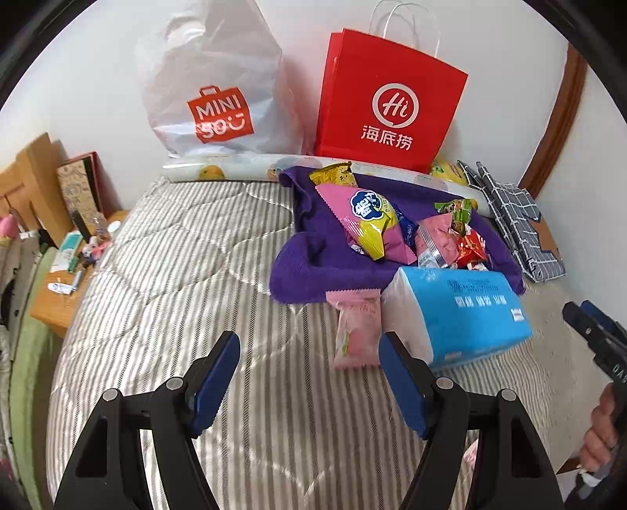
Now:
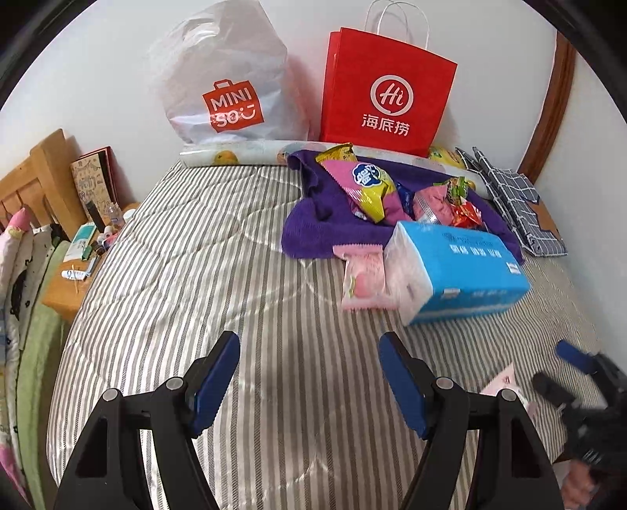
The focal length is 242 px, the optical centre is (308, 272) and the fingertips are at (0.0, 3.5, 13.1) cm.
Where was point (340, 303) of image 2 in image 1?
[332, 359]
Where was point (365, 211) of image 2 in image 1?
[362, 246]
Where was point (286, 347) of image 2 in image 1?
[274, 409]
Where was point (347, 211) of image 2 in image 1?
[342, 243]
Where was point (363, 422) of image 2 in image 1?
[351, 481]
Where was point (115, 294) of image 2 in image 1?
[96, 336]
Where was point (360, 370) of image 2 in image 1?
[351, 430]
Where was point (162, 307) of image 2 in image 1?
[143, 357]
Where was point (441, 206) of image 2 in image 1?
[446, 241]
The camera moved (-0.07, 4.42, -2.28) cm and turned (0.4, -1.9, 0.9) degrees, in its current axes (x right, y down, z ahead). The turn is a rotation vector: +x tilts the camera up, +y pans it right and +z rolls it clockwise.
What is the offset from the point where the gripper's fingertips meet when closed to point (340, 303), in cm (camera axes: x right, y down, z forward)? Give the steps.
Match in image 1: (332, 359)
Lens distortion: small
With the camera's turn undone = (332, 359) rotated by (-0.4, 1.9, -0.9) degrees = (342, 361)
Disparity in y = 361 - 303 = 58 px
Pixels from centre = 361 - 272 = 89 px
Depth = (focal length × move down - pixels from centre × move ahead) / disparity = (242 × 4.42 - 89 × (-2.28)) / 58 = (1069.64 - (-202.92)) / 58 = 1272.56 / 58 = 21.9 cm
Right of the camera = (x - centre x) × depth / focal length = (340 - 308) × 21.9 / 242 = 2.9 cm
Down from the camera = (y - centre y) × depth / focal length = (303 - 272) × 21.9 / 242 = 2.8 cm
From the fingertips = (right, down, depth) - fingertips = (2.9, 2.8, 21.9) - (0.0, 3.5, 13.1) = (2.9, -0.7, 8.8) cm
If I closed now, would that point be between the fingertips? no
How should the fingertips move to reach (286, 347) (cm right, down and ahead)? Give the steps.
Match in image 1: (274, 409)
Lens distortion: too large to triangulate
Depth ≈ 17.9 cm
Right of the camera ≈ -1.7 cm
Down from the camera ≈ 5.8 cm
From the fingertips = (right, down, depth) - fingertips = (-1.7, 5.8, 17.9) - (0.0, 3.5, 13.1) = (-1.7, 2.3, 4.8) cm
If I closed now, would that point be between the fingertips? no
